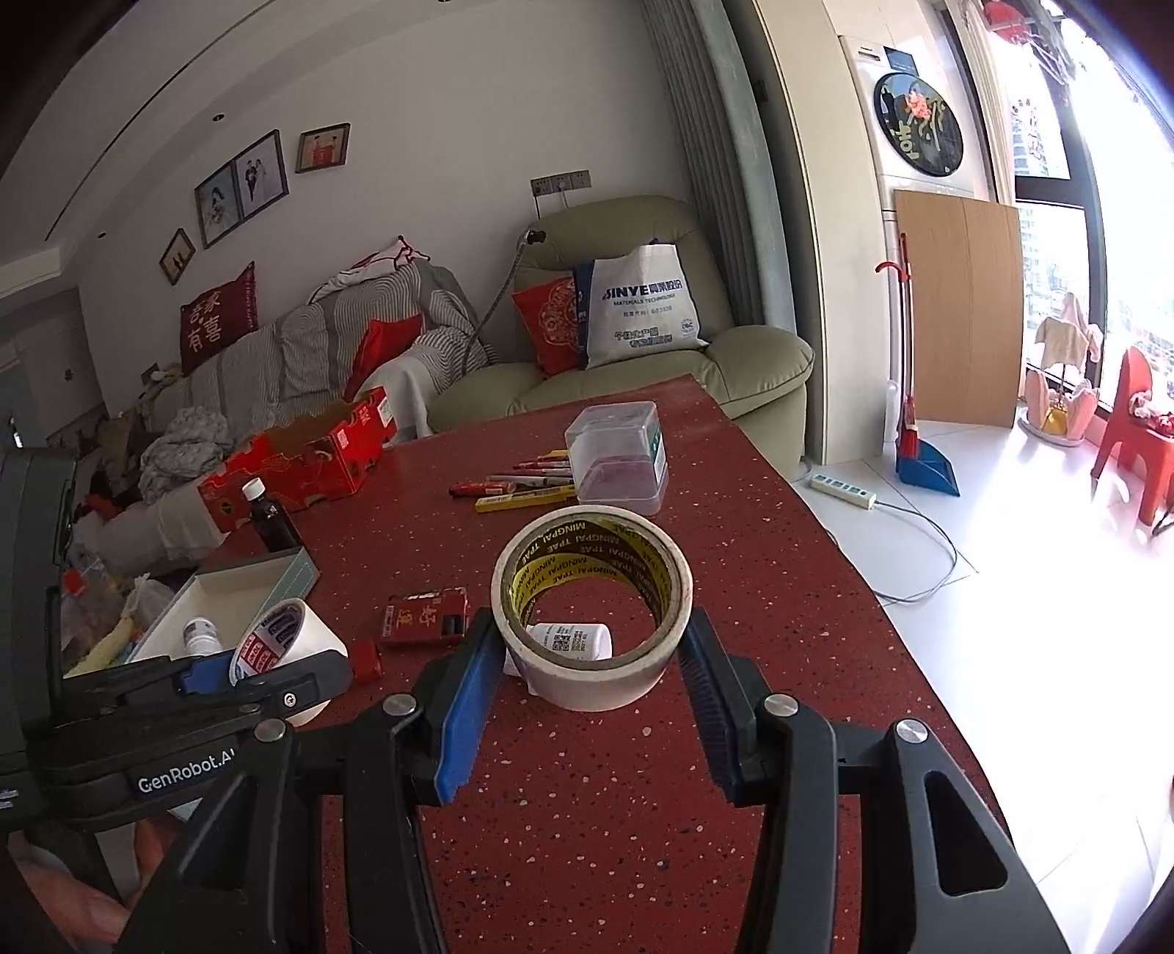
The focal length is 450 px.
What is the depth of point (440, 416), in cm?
109.3
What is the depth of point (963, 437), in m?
1.358
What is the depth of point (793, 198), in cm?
103.2
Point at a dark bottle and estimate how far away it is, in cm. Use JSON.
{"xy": [275, 528], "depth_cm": 39.4}
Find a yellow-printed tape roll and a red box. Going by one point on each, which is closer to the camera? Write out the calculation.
Yellow-printed tape roll: pixel (564, 544), depth ≈ 12.2 cm
Red box: pixel (307, 461), depth ≈ 52.0 cm
Depths: 12.2 < 52.0
Answer: yellow-printed tape roll
